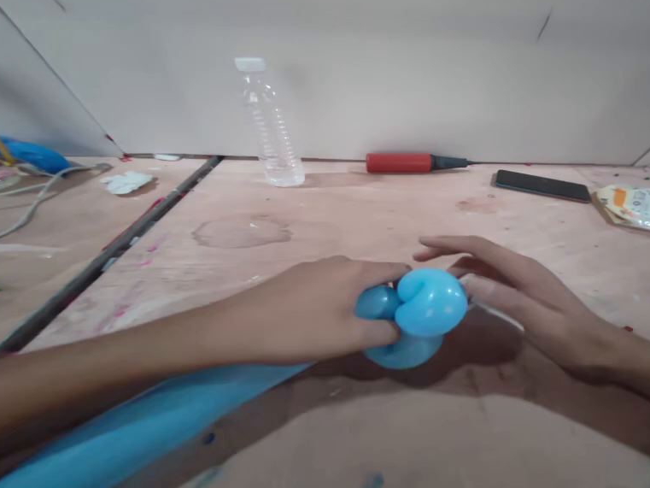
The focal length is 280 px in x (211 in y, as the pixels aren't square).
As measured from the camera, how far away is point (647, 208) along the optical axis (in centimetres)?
34.9

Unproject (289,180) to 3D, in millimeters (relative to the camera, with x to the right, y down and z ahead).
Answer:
(-58, -144, 478)

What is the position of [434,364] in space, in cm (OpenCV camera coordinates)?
(9.2, 13.3, 22.9)

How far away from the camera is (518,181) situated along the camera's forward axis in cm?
45.3

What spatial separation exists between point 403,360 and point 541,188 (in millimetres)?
478

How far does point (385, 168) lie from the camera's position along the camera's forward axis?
486 mm

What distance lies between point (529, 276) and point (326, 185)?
377mm

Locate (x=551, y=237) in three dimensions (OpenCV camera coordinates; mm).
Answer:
(319, -10, 335)

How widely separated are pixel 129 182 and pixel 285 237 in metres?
0.307

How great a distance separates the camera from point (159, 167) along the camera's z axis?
567mm

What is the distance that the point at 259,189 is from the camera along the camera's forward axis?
1.584 ft

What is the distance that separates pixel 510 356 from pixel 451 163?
1.397 feet

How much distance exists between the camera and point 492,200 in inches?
16.21

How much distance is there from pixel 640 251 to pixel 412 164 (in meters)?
0.386

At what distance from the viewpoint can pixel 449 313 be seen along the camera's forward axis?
170 mm

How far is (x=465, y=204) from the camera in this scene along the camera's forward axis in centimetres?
40.7

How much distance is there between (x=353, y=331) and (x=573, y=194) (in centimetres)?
52.6

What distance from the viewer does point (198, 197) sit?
47.3 centimetres
